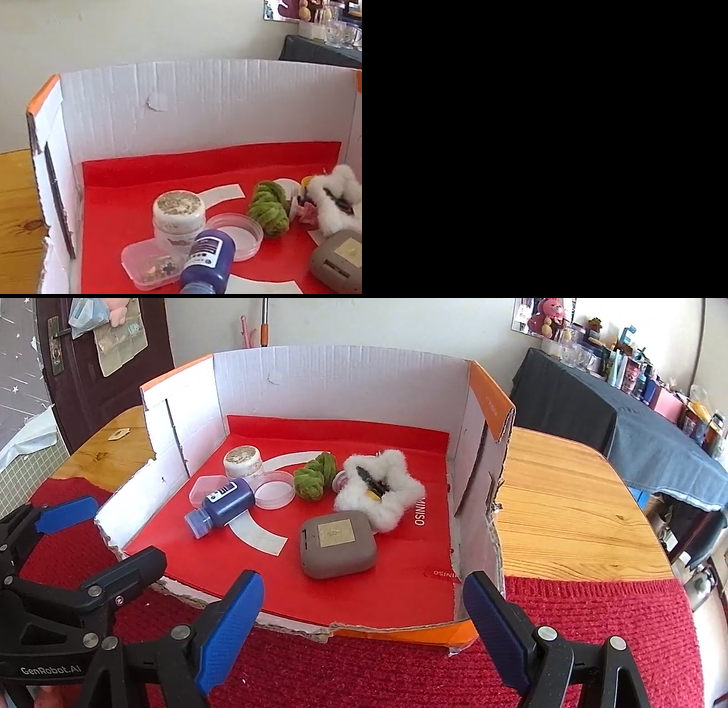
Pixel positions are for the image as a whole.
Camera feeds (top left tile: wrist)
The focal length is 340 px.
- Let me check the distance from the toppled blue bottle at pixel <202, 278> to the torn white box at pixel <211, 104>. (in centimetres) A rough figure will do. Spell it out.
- fifteen centimetres
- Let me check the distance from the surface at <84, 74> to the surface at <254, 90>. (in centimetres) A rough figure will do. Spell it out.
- fourteen centimetres
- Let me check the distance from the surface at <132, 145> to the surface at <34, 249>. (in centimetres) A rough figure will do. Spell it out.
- eleven centimetres
